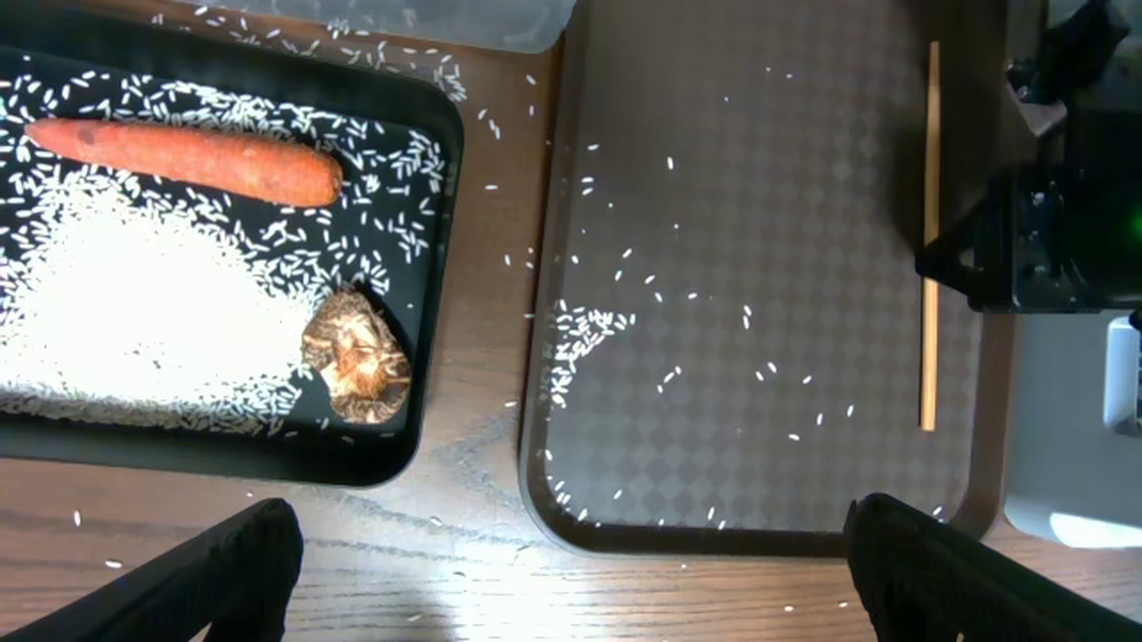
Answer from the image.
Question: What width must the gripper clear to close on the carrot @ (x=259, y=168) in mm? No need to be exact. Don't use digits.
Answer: twenty-three millimetres

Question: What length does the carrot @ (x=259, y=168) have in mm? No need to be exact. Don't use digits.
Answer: one hundred forty millimetres

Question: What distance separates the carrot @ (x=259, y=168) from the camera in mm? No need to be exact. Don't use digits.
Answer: two hundred sixty-one millimetres

